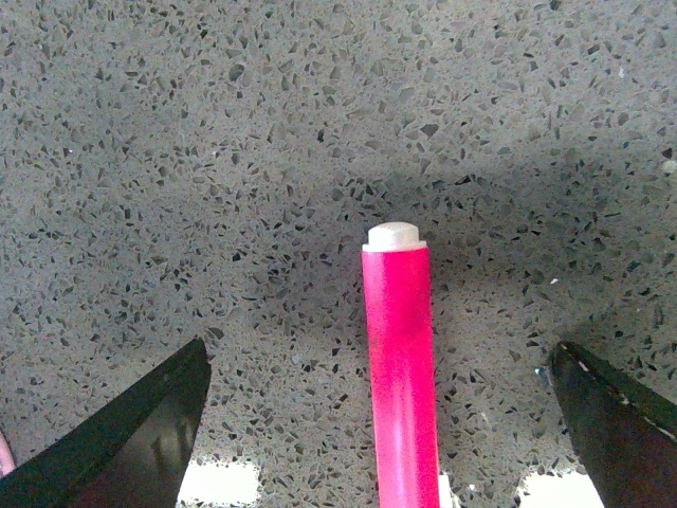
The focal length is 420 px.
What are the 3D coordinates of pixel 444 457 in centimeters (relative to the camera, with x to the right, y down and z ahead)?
(2.7, 5.1, 10.7)

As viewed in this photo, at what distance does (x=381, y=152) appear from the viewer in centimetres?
10.3

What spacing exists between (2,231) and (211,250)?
0.07m

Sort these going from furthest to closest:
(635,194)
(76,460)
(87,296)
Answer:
(87,296)
(635,194)
(76,460)

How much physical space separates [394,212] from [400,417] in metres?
0.05

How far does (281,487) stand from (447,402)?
5.3 centimetres

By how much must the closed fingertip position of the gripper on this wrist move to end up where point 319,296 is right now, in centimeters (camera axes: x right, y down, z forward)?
(-1.3, -1.3, 0.9)

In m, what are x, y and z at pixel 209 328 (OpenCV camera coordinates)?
(-0.036, 0.019, 0.116)

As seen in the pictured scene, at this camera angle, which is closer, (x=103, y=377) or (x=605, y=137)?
(x=605, y=137)

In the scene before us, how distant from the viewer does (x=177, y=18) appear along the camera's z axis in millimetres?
110

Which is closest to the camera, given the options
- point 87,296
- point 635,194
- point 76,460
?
point 76,460

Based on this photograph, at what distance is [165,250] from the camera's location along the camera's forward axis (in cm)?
11.7

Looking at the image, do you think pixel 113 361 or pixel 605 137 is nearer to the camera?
pixel 605 137

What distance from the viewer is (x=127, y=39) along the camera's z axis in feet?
0.37

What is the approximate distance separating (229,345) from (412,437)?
54 millimetres

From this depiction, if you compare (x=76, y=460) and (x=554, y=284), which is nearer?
(x=76, y=460)

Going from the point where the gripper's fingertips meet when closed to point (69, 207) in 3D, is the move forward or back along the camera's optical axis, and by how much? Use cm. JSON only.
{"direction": "forward", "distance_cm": 2.1}

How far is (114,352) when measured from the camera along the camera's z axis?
12.3 centimetres

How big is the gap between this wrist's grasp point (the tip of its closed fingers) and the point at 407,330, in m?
0.01

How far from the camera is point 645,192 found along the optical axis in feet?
0.30

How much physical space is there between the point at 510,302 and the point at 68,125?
0.13 meters

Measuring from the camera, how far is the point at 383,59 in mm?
101

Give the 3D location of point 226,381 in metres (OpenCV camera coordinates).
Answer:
(-0.031, 0.034, 0.117)

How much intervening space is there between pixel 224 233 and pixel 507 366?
0.261 feet

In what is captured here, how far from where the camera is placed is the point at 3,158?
12.4cm

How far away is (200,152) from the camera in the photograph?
0.11 m

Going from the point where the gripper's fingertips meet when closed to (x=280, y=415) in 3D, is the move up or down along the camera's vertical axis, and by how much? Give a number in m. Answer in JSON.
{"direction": "down", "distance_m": 0.020}
